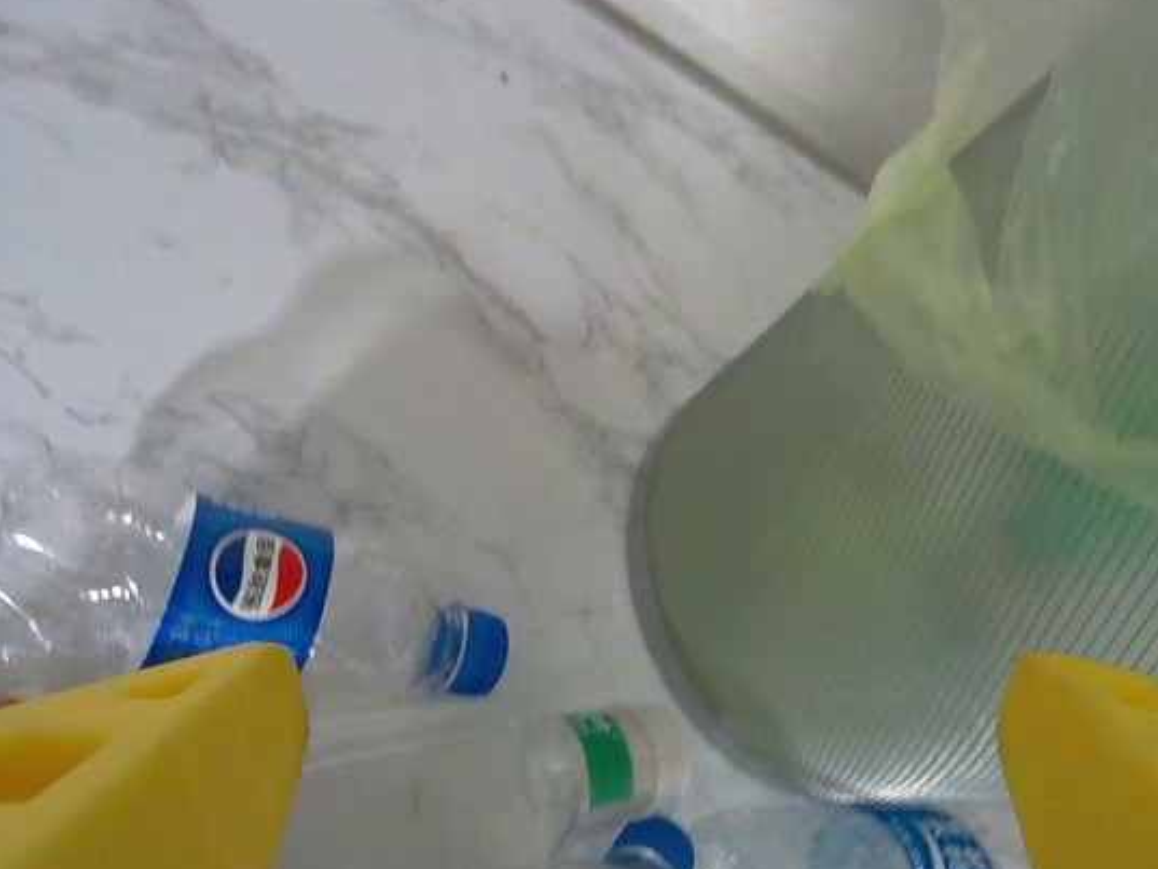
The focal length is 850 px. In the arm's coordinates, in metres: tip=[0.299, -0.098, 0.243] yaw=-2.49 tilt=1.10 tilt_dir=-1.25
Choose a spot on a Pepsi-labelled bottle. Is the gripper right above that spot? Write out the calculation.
Pepsi-labelled bottle: pixel (238, 574)
Spot straight below the gripper: (269, 803)
Offset right in the picture ≈ -0.030 m
Offset up in the picture ≈ 0.056 m
Picture right, in the arm's axes = (cos(yaw), sin(yaw)) = (cos(-2.49), sin(-2.49)) = (-0.795, -0.606)
Picture up, in the arm's axes = (-sin(yaw), cos(yaw)) = (0.606, -0.795)
Move = offset right · picture right + offset up · picture up = -0.030 · (-0.795, -0.606) + 0.056 · (0.606, -0.795) = (0.058, -0.026) m
Goal = tip + move = (0.299, -0.098) + (0.058, -0.026) = (0.357, -0.124) m
Length of the move = √(0.058² + (-0.026)²) = 0.064 m
Lined up (within 0.02 m)? 0.064 ≥ 0.02, so no
